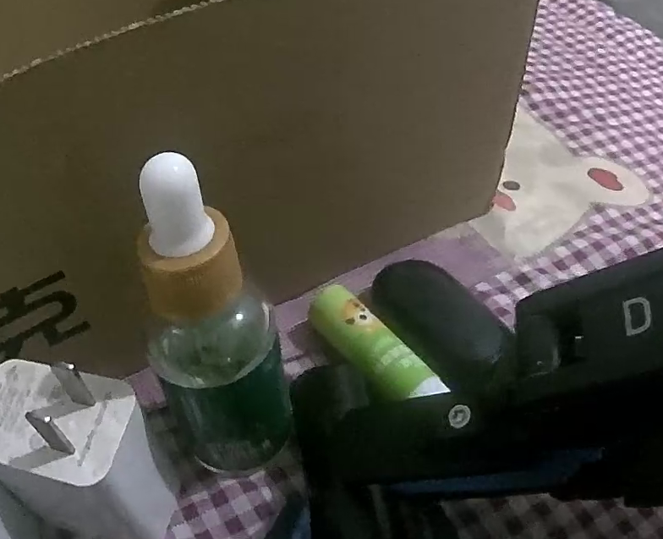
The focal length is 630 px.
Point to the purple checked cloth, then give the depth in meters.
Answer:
[660, 169], 0.261 meters

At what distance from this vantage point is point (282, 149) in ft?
0.533

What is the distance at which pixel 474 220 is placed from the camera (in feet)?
0.766

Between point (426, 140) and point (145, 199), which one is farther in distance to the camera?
point (426, 140)

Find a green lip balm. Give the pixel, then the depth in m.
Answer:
[372, 343], 0.180 m

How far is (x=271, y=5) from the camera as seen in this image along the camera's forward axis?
5.20 inches

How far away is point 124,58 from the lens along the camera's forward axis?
12.2 cm

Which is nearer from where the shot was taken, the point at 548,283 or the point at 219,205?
the point at 219,205

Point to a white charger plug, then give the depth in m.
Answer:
[68,440], 0.123 m

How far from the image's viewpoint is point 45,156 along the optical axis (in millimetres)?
126

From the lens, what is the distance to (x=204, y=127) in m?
0.145

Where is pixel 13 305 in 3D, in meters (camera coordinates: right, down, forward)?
(-0.079, 0.006, 0.145)

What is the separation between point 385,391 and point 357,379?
1.2cm

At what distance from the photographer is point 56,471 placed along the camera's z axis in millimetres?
122

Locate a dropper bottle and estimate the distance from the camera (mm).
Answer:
[216,355], 133 mm

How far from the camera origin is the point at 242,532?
15.6cm

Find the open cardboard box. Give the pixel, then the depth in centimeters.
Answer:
(211, 135), 14.8 centimeters

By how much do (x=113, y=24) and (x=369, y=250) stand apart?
0.669ft

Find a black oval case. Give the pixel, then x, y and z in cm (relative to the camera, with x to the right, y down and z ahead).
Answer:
(440,321), at (3.2, 1.5, 18.6)

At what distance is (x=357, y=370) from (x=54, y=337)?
3.25 inches

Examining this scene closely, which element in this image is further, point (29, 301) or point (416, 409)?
point (29, 301)

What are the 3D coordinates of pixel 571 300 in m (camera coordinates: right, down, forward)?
(0.034, 0.004, 0.086)

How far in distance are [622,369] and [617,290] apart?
1.1 centimetres
